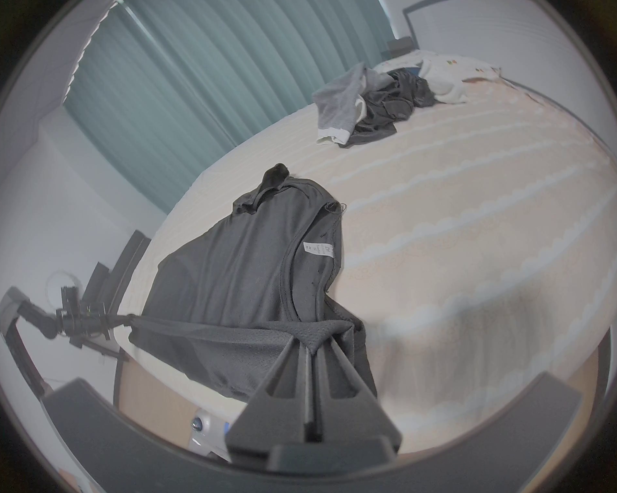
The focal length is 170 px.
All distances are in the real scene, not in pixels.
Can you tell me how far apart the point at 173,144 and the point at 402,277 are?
2.251 m

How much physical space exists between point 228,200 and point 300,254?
14.37 inches

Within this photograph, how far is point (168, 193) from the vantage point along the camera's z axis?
182.3 centimetres

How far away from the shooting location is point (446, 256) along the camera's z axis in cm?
12.9

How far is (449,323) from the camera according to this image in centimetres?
10.0

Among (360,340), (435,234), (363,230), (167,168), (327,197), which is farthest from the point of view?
(167,168)

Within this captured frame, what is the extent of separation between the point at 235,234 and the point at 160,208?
2.739 meters

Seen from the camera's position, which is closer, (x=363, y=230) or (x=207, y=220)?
(x=363, y=230)

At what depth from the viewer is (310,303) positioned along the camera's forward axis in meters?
0.155

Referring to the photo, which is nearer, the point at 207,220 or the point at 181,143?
the point at 207,220

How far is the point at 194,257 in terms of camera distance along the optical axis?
348 millimetres

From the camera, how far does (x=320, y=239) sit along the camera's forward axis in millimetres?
206

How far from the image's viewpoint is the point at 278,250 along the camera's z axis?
21.7cm

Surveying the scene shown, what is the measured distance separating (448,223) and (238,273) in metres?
0.270

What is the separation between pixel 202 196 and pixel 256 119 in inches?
43.33

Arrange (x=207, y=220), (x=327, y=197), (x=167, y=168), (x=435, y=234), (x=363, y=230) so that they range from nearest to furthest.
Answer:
(x=435, y=234) < (x=363, y=230) < (x=327, y=197) < (x=207, y=220) < (x=167, y=168)

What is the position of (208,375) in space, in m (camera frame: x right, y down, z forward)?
(-0.128, 0.166, 0.162)

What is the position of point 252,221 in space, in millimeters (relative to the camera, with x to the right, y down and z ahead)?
(-102, -46, 297)

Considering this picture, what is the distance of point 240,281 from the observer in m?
0.221

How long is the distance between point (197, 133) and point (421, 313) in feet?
6.771

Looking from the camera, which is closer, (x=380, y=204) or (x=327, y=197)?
(x=380, y=204)

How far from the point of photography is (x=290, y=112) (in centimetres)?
125.1

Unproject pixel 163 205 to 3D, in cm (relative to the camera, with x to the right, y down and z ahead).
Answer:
(-215.6, -60.5, 197.3)
